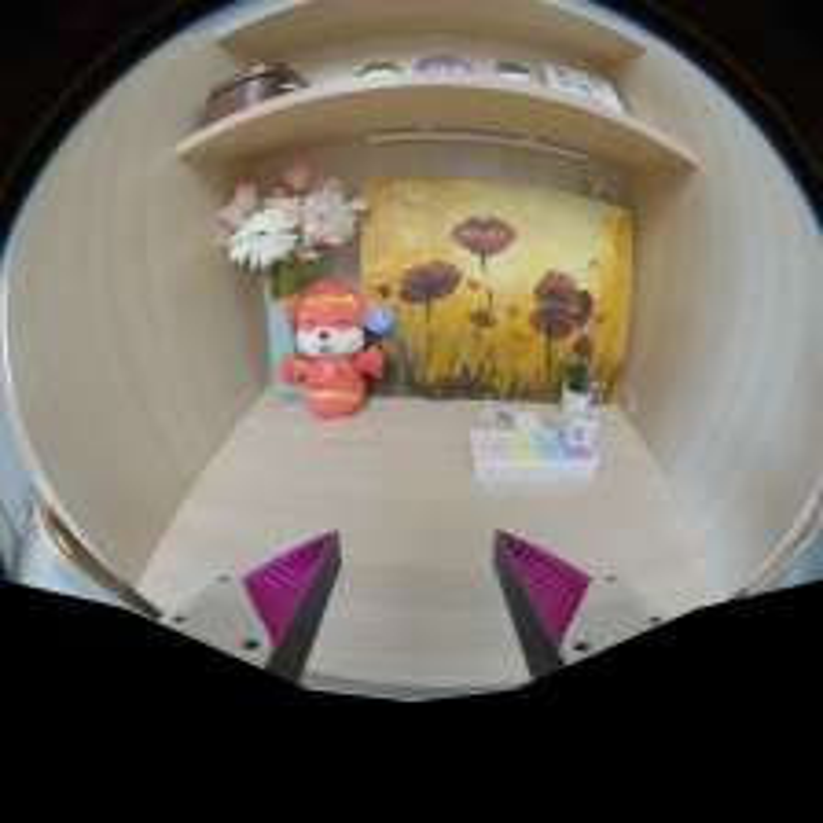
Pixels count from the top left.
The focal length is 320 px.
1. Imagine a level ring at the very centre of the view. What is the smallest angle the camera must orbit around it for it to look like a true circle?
56°
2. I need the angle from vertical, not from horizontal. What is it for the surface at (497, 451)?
89°
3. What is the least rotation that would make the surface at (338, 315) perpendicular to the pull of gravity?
59°
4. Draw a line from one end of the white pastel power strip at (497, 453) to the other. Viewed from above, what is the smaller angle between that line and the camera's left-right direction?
3°
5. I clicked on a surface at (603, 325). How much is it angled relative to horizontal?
79°
